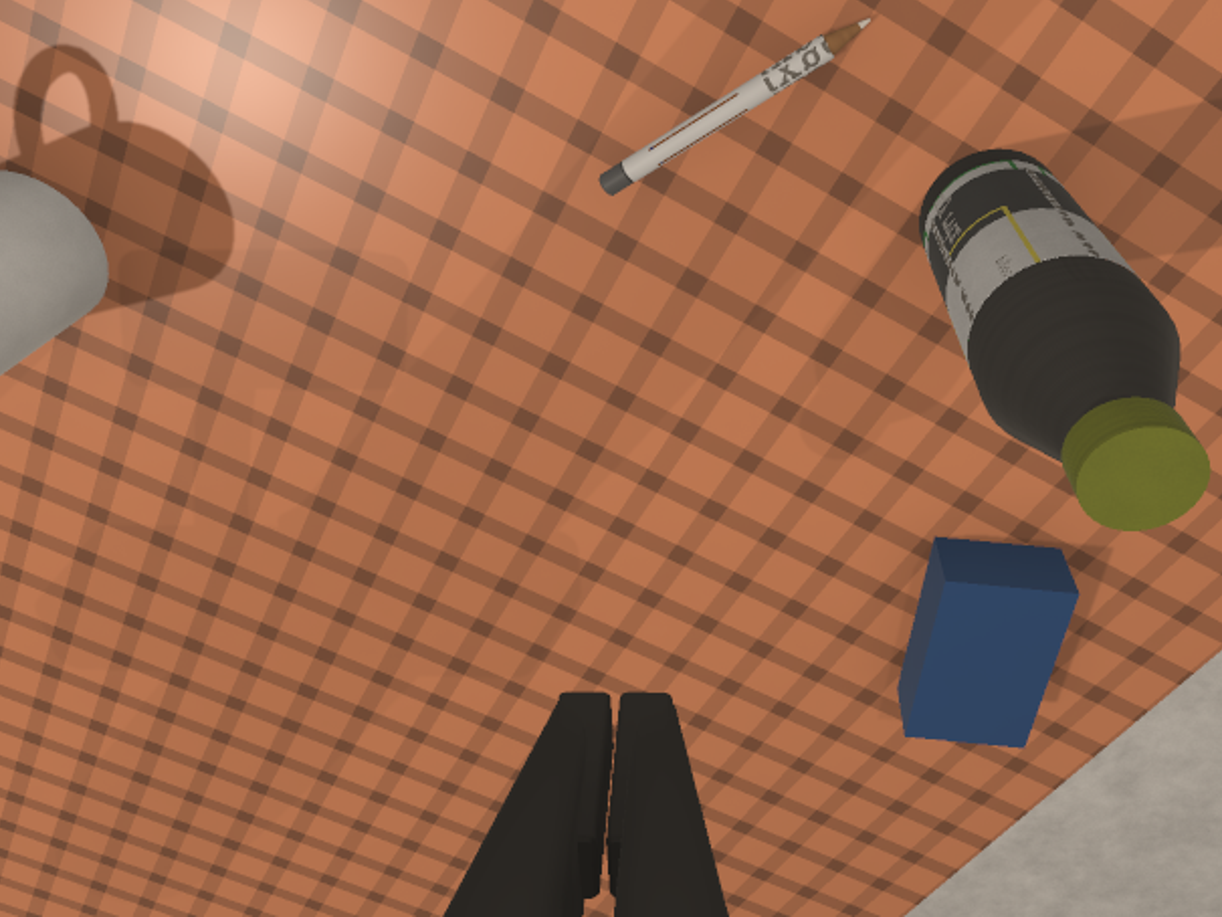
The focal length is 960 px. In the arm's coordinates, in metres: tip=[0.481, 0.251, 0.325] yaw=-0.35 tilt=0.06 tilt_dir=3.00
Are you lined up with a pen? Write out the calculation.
Pen: pixel (728, 108)
Spot straight below the gripper: (714, 124)
Error right in the image: about 0.004 m
Error up in the image: about 0.006 m
Image right, in the arm's axes = (cos(yaw), sin(yaw)) = (cos(-0.35), sin(-0.35)) = (0.939, -0.343)
Image up, in the arm's axes = (-sin(yaw), cos(yaw)) = (0.343, 0.939)
Move = error right * image right + error up * image up = 0.004 * (0.939, -0.343) + 0.006 * (0.343, 0.939) = (0.006, 0.004) m
Target = tip + move = (0.481, 0.251) + (0.006, 0.004) = (0.487, 0.255) m
Distance to move = sqrt(0.006^2 + 0.004^2) = 0.007 m
Lined up (within 0.02 m)? 0.007 < 0.02, so yes
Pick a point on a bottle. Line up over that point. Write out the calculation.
Bottle: pixel (1063, 338)
Spot straight below the gripper: (714, 124)
Error right in the image: about 0.096 m
Error up in the image: about -0.020 m
Image right, in the arm's axes = (cos(yaw), sin(yaw)) = (cos(-0.35), sin(-0.35)) = (0.939, -0.343)
Image up, in the arm's axes = (-sin(yaw), cos(yaw)) = (0.343, 0.939)
Move = error right * image right + error up * image up = 0.096 * (0.939, -0.343) + (-0.020) * (0.343, 0.939) = (0.083, -0.052) m
Target = tip + move = (0.481, 0.251) + (0.083, -0.052) = (0.564, 0.199) m
Distance to move = sqrt(0.083^2 + (-0.052)^2) = 0.098 m
Lined up before moving (within 0.02 m)? 0.098 >= 0.02, so no
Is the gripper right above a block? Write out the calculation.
Block: pixel (984, 641)
Spot straight below the gripper: (714, 124)
Error right in the image: about 0.128 m
Error up in the image: about -0.232 m
Image right, in the arm's axes = (cos(yaw), sin(yaw)) = (cos(-0.35), sin(-0.35)) = (0.939, -0.343)
Image up, in the arm's axes = (-sin(yaw), cos(yaw)) = (0.343, 0.939)
Move = error right * image right + error up * image up = 0.128 * (0.939, -0.343) + (-0.232) * (0.343, 0.939) = (0.041, -0.262) m
Target = tip + move = (0.481, 0.251) + (0.041, -0.262) = (0.522, -0.011) m
Distance to move = sqrt(0.041^2 + (-0.262)^2) = 0.265 m
Lined up (within 0.02 m)? 0.265 >= 0.02, so no
